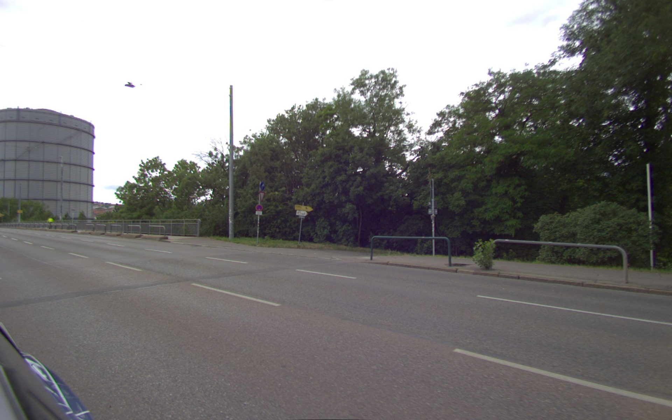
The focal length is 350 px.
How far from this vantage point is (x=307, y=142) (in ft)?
102

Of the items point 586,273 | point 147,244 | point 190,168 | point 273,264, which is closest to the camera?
point 586,273

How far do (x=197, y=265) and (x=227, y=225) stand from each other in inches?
689

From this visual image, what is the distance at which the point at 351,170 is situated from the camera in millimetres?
23365

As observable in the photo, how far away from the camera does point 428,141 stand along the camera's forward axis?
87.3 ft

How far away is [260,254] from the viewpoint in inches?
631

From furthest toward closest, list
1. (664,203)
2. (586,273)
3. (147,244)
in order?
(147,244) → (664,203) → (586,273)

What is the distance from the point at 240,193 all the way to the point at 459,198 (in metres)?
19.8

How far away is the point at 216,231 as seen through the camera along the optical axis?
28161 millimetres

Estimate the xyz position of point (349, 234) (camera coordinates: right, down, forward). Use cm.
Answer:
(136, 182, 2559)

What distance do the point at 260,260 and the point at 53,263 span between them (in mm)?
7184

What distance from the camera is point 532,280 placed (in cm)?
888

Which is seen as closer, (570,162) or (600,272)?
(600,272)

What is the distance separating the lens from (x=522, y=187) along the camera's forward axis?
67.7 ft

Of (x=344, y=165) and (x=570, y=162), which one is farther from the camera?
(x=344, y=165)

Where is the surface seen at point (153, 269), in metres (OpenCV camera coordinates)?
(-5.36, 1.79, 10.56)

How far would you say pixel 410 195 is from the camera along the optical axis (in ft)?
87.5

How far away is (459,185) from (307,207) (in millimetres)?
11159

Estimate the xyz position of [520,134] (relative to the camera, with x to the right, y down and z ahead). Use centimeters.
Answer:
(1069, -404, 1969)

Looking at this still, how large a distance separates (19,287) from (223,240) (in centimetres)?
1687

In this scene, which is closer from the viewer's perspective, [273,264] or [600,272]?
[600,272]

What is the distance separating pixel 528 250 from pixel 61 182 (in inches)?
2677

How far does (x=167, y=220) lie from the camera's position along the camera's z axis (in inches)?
1334
